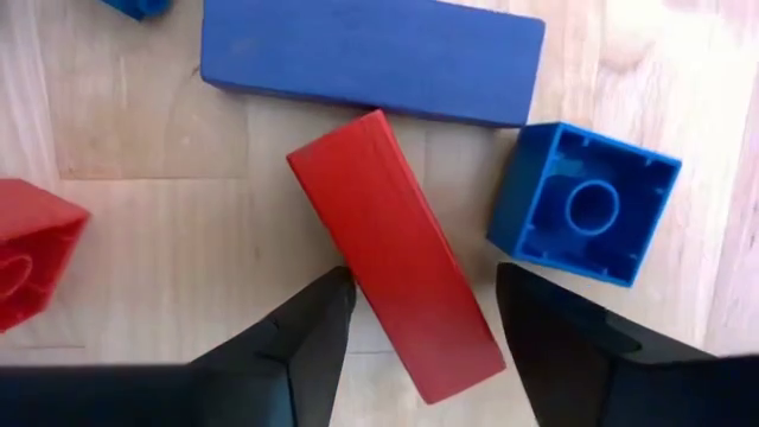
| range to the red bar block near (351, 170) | 7 cm |
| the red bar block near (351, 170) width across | 2 cm |
